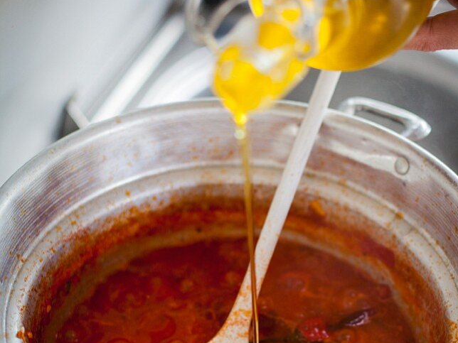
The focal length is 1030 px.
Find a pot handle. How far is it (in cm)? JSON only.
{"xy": [388, 114], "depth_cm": 74.0}
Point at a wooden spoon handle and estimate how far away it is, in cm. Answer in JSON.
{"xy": [288, 185], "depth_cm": 63.5}
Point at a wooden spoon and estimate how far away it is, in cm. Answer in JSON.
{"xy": [240, 314], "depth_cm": 65.0}
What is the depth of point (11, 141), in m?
0.699
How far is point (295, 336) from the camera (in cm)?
68.0
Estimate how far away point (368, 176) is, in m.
0.683
